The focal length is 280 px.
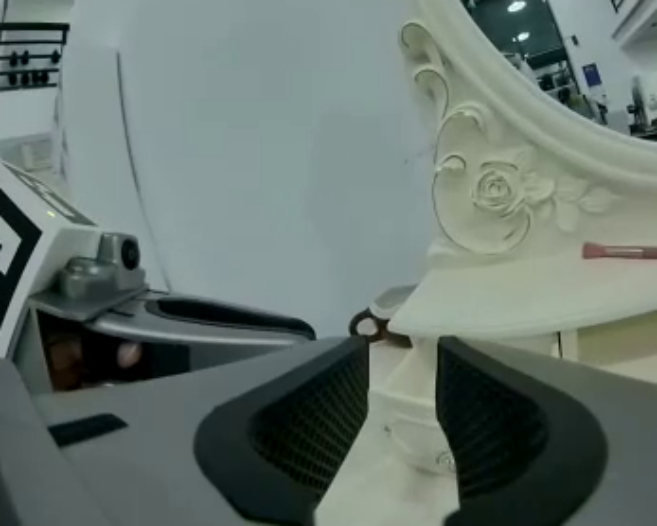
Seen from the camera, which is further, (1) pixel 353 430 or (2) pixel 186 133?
(2) pixel 186 133

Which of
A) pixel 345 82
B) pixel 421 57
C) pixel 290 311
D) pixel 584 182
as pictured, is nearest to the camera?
pixel 584 182

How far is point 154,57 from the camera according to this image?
74.2 centimetres

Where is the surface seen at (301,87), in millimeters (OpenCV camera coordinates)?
(-58, -290, 433)

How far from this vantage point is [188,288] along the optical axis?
40.16 inches

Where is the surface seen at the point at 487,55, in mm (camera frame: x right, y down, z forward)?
(158, -214, 214)

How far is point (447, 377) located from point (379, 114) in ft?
1.218

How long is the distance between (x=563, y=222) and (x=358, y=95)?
332mm

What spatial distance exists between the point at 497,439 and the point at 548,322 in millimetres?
166

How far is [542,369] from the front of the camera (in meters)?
0.070

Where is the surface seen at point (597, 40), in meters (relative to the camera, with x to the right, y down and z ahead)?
(3.586, -2.950, 1.992)

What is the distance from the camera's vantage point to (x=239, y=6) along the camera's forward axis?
45.8 centimetres

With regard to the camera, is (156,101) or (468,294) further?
(156,101)

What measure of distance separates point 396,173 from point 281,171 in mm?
240

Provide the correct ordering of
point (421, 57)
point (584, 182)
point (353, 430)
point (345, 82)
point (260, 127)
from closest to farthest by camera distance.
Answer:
1. point (353, 430)
2. point (584, 182)
3. point (421, 57)
4. point (345, 82)
5. point (260, 127)

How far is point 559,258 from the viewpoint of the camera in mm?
258

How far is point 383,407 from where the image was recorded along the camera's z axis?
0.748 ft

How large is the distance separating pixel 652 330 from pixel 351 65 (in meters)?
0.526

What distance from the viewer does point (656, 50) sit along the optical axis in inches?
57.79

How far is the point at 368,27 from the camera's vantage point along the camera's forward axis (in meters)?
0.321

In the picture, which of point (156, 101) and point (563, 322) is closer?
point (563, 322)

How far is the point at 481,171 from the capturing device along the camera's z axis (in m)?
0.278

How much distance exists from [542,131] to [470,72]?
0.103 meters
